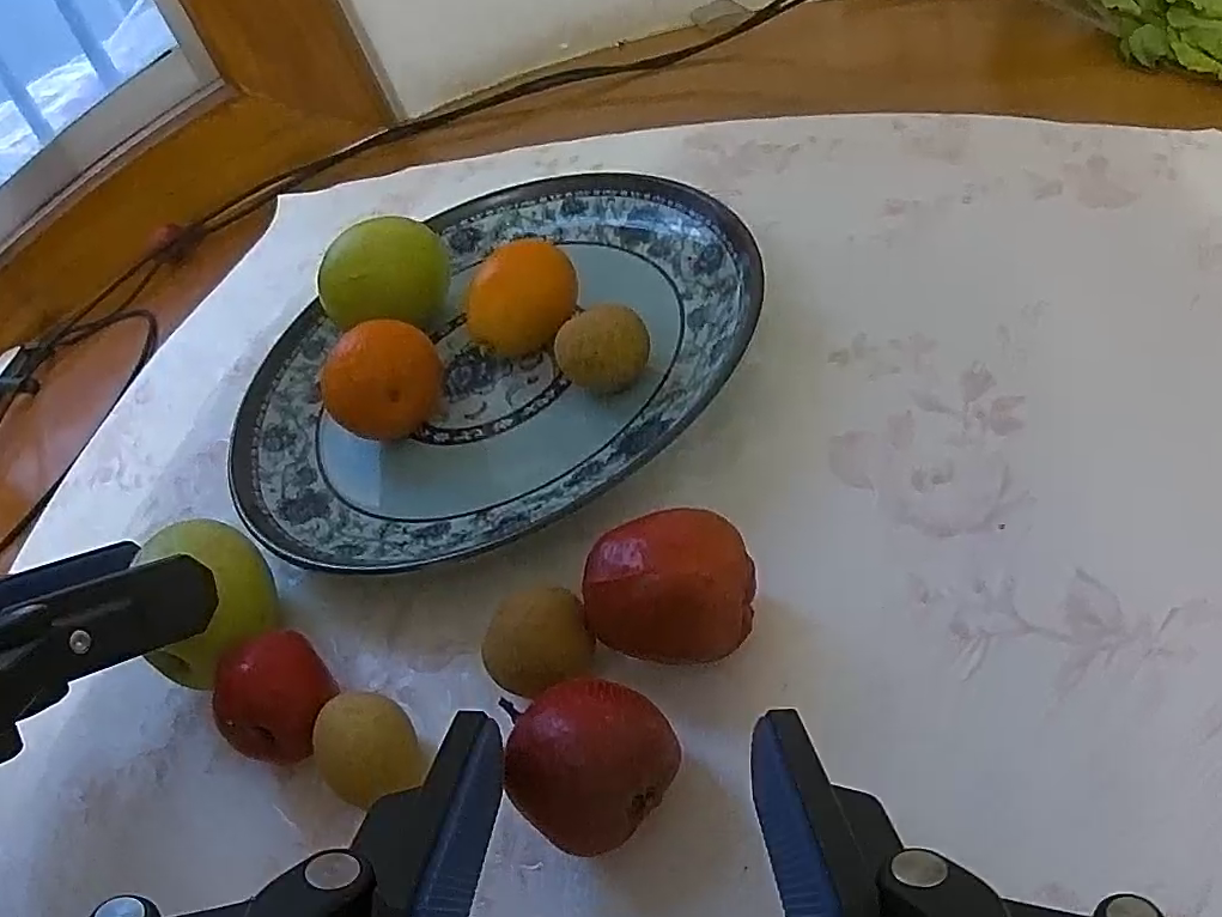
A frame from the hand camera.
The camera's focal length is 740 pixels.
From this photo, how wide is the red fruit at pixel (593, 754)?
2.7 cm
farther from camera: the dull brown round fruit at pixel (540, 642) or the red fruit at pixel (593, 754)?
The dull brown round fruit
